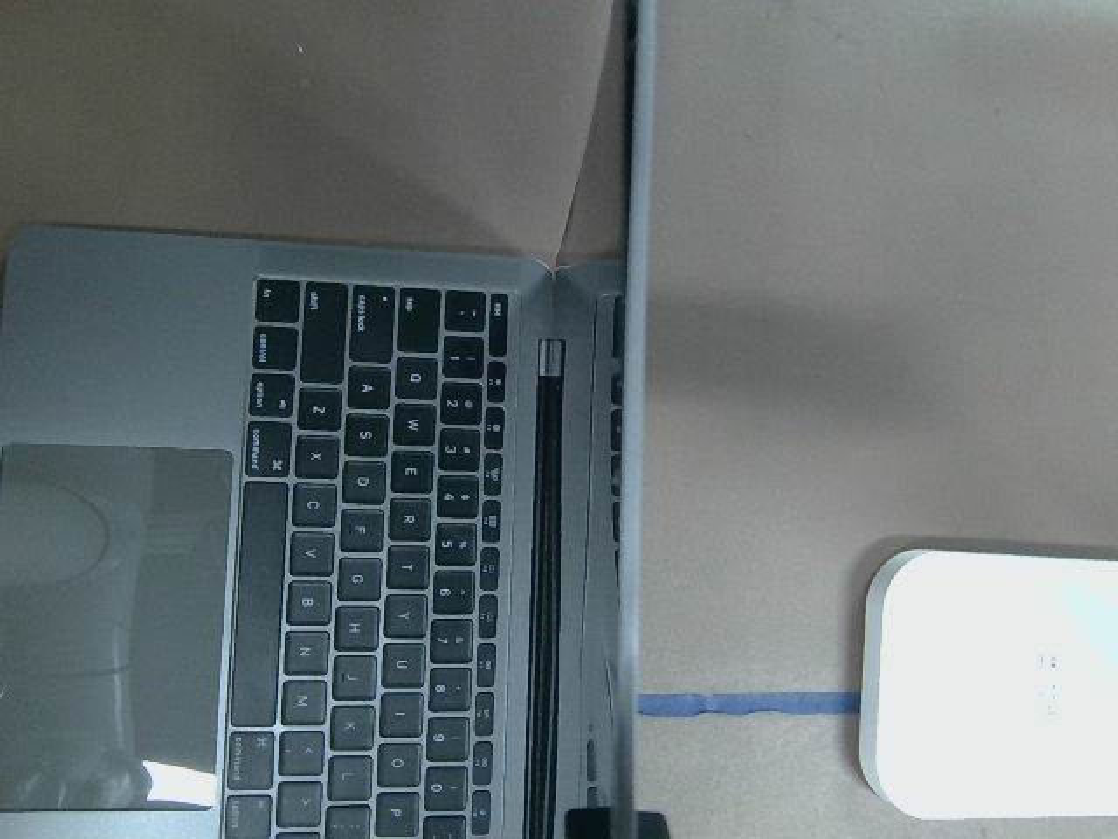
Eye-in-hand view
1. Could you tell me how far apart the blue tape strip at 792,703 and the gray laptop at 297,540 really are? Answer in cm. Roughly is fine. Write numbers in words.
Twenty-three centimetres
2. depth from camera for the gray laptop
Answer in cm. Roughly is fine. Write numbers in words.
Thirty-two centimetres
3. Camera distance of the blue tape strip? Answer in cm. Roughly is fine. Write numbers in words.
Thirty-six centimetres
